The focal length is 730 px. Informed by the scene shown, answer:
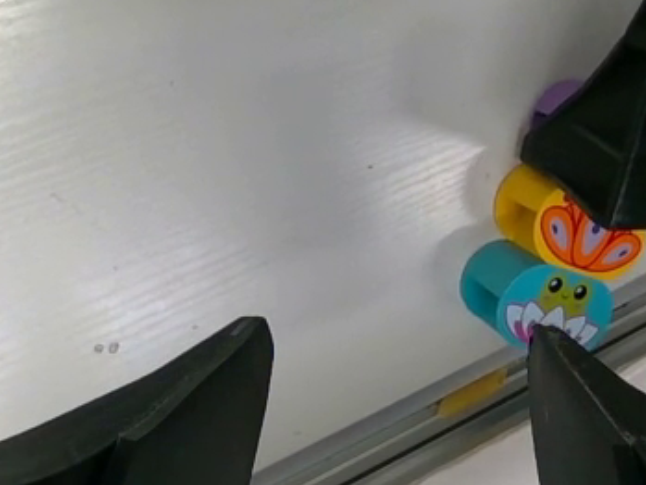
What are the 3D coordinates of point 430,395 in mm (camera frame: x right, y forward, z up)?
(51, 338, -72)

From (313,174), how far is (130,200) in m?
0.067

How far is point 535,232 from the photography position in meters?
0.289

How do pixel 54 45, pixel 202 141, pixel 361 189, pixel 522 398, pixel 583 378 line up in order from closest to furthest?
pixel 583 378 → pixel 54 45 → pixel 202 141 → pixel 361 189 → pixel 522 398

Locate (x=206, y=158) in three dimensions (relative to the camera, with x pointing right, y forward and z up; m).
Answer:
(-0.041, 0.270, 0.030)

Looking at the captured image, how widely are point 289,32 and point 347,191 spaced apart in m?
0.064

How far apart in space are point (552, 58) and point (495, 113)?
3.5 centimetres

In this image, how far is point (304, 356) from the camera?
30.9 cm

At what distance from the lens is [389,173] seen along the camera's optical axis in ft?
0.963

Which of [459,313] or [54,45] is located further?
[459,313]

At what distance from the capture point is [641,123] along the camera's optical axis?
0.217 m

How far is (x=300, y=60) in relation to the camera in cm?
26.9

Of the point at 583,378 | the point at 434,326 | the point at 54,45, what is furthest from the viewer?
the point at 434,326

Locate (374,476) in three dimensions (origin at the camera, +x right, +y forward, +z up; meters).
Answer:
(0.025, 0.342, -0.111)

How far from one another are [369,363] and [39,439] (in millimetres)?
239

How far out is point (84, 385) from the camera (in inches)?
11.21

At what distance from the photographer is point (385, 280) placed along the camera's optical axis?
31.0cm

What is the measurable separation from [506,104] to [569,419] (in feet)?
0.722

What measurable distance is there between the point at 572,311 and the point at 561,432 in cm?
21.4

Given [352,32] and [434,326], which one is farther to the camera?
[434,326]

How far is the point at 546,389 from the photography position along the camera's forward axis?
118 millimetres

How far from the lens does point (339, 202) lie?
29.1 cm

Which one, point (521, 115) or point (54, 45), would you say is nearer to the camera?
point (54, 45)
